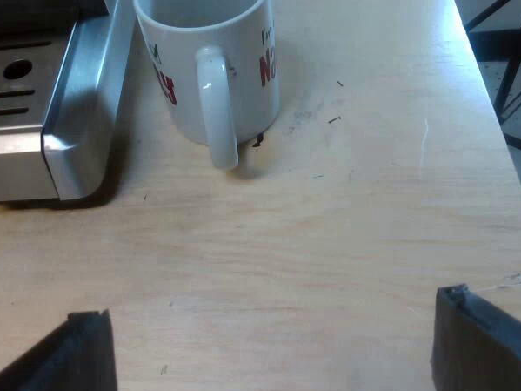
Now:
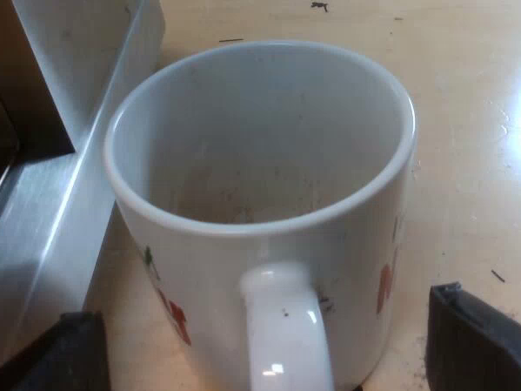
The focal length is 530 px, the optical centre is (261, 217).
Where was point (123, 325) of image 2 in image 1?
[140, 114]
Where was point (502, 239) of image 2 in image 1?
[347, 66]
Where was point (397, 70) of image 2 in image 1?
out of view
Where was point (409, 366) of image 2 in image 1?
[287, 124]
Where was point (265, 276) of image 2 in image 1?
[204, 51]
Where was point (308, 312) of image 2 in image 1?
[220, 62]
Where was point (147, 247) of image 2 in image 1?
[155, 44]
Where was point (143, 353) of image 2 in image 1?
[152, 125]
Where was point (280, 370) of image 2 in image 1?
[210, 84]
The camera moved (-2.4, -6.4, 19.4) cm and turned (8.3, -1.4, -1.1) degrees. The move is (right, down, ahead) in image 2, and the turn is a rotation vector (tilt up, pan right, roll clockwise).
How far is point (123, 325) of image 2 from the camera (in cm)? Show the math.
Match in image 1: (140, 114)
Lens distortion: small
With the camera's turn undone = (140, 114) rotated by (-8.3, 1.4, 1.1) degrees = (157, 190)
Disparity in y = 190 - 325 = -135 px
Pixels from centre = 190 - 217 = -27 px
Depth = (focal length · move down - pixels from centre · move ahead) / disparity = (530 · (-6.4) - (-27) · 19.4) / (-135) = (-3392 - (-523.8)) / (-135) = -2868.2 / (-135) = 21.2 cm
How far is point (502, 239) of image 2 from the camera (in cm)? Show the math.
Match in image 1: (347, 66)
Lens distortion: small
With the camera's turn undone = (347, 66) rotated by (-8.3, 1.4, 1.1) degrees = (360, 148)
Disparity in x = 360 - 502 = -142 px
Pixels from centre = 360 - 261 = 99 px
Depth = (focal length · move right - pixels from centre · move ahead) / disparity = (530 · (-2.4) - 99 · 19.4) / (-142) = (-1272 - 1920.6) / (-142) = -3192.6 / (-142) = 22.5 cm
